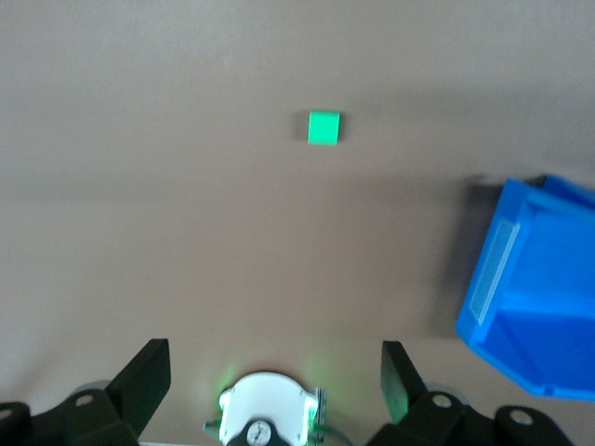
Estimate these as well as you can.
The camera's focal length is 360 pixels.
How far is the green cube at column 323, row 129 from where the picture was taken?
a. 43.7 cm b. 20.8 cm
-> a. 43.7 cm
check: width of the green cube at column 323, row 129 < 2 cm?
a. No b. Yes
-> a. No
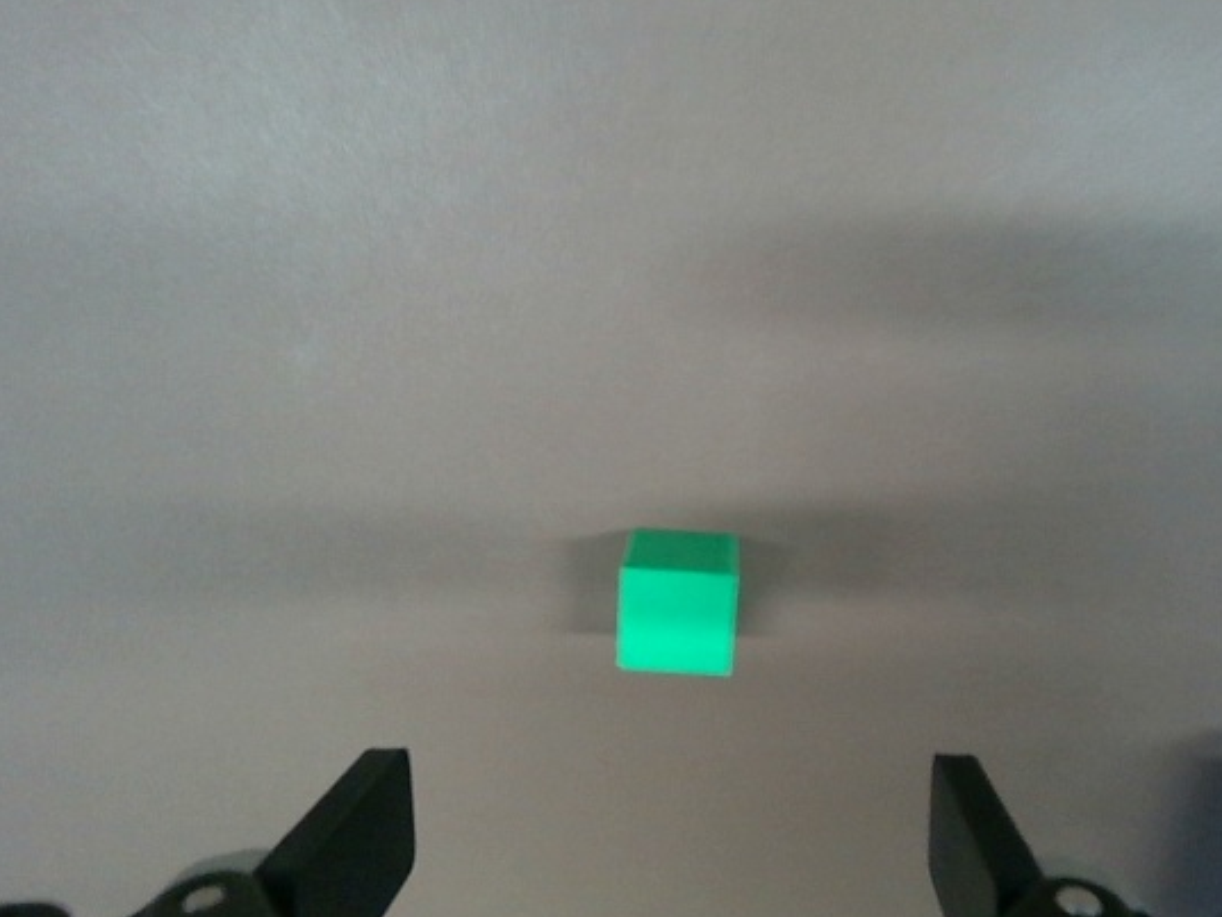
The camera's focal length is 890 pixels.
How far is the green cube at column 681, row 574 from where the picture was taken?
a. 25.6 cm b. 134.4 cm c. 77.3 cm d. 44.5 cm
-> a. 25.6 cm
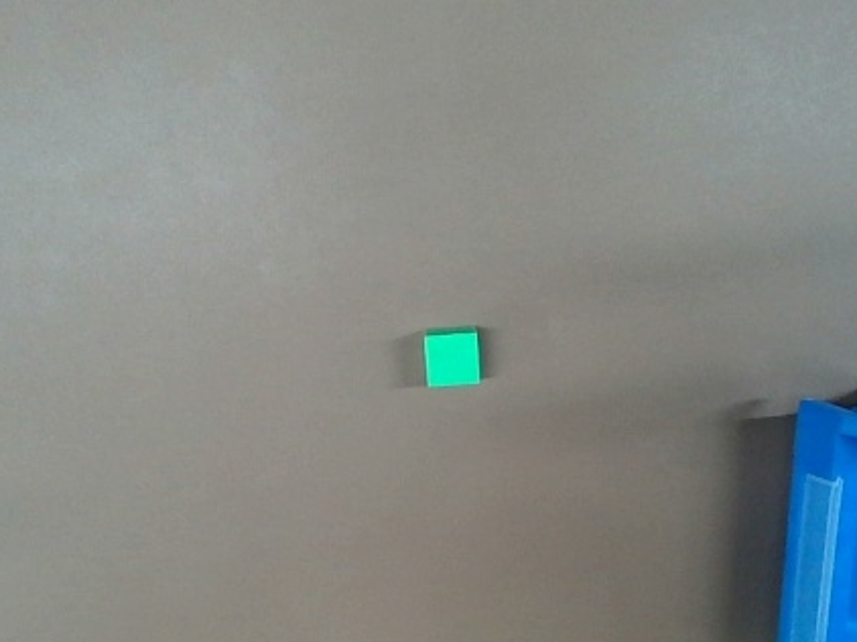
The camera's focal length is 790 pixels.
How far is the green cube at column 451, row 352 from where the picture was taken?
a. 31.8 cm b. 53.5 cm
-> b. 53.5 cm
